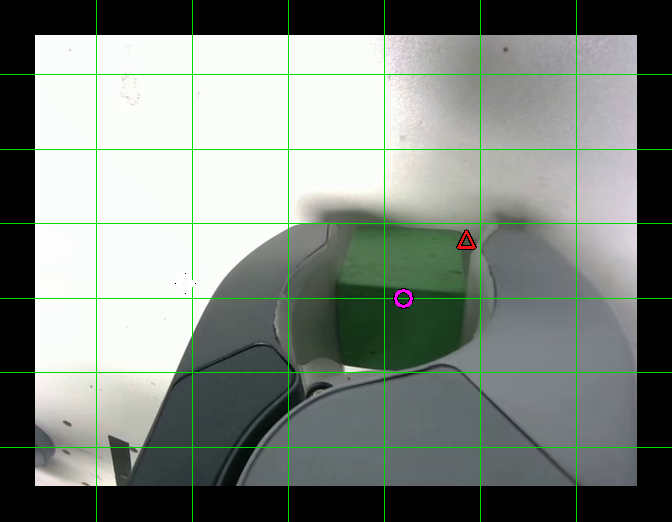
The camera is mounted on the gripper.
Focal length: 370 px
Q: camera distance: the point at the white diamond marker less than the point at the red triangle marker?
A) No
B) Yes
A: A
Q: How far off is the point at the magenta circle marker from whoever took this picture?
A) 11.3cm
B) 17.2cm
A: A
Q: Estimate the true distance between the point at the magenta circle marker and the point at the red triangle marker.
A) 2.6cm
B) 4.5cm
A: B
